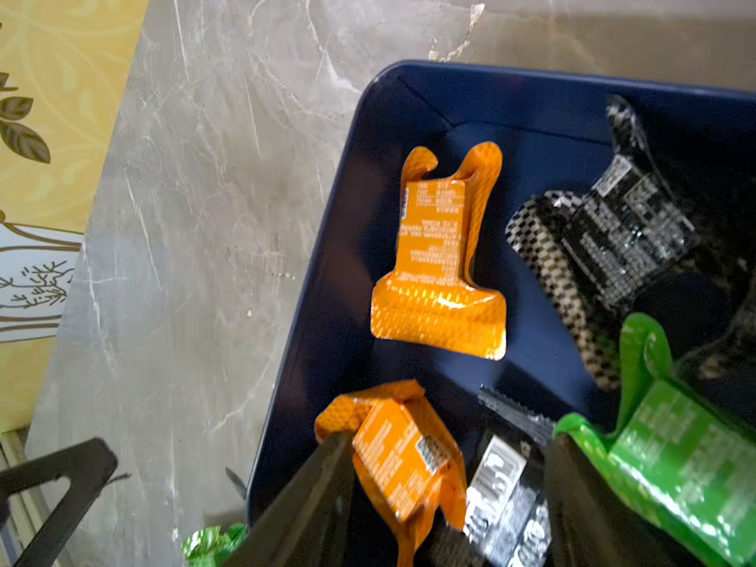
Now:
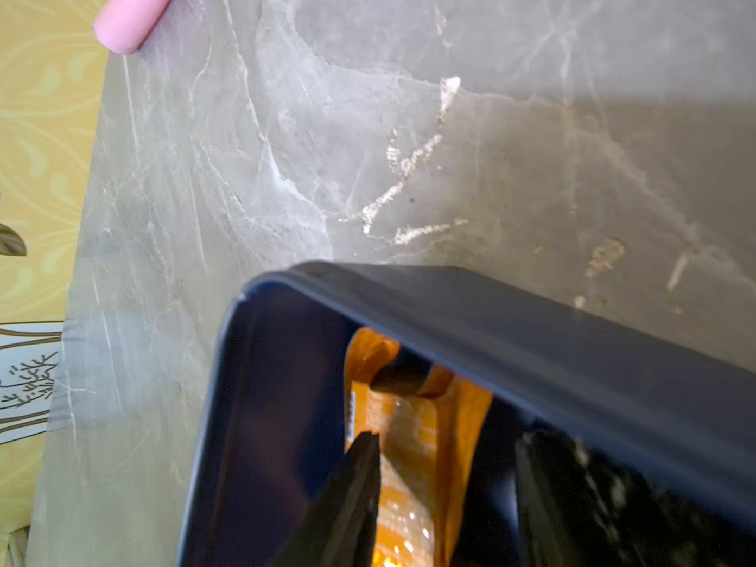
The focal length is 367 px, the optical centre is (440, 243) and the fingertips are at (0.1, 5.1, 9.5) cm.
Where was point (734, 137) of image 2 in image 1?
[639, 34]
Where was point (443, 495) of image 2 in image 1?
[465, 235]
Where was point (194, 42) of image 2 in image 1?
out of view
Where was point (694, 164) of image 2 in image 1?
[619, 49]
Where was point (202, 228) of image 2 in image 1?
[258, 123]
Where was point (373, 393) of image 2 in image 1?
[422, 185]
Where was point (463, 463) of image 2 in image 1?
[476, 224]
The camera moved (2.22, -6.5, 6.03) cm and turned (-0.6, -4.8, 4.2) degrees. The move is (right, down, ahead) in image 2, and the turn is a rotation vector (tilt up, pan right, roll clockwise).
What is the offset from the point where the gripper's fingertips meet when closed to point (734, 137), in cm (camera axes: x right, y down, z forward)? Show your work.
Same point in image 1: (639, 34)
Lens distortion: small, but non-square pixels can throw off triangulation
Depth ≈ 8.1 cm
Right of the camera = (x - centre x) · depth / focal length = (734 - 440) · 8.1 / 367 = 6.5 cm
Down from the camera = (y - centre y) · depth / focal length = (137 - 243) · 8.1 / 367 = -2.3 cm
From the fingertips = (right, down, depth) - fingertips = (6.5, -2.3, 8.1) - (0.1, 5.1, 9.5) = (6.4, -7.4, -1.4) cm
Would the fingertips close on that exact spot? no
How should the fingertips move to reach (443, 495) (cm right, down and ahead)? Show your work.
Same point in image 1: (465, 235)
Lens distortion: small
With the camera's turn undone = (465, 235) rotated by (0.6, 4.8, -4.2) degrees = (495, 228)
Disparity in y = 228 - 495 = -267 px
Pixels from centre = 228 - 243 = -15 px
Depth = (focal length · move down - pixels from centre · move ahead) / disparity = (367 · (-6.5) - (-15) · 6.03) / (-267) = (-2385.5 - (-90.45)) / (-267) = -2295.05 / (-267) = 8.6 cm
Right of the camera ≈ 0.1 cm
Down from the camera ≈ 5.5 cm
From the fingertips = (right, down, depth) - fingertips = (0.1, 5.5, 8.6) - (0.1, 5.1, 9.5) = (0.0, 0.4, -0.9) cm
Would the fingertips close on that exact spot? yes
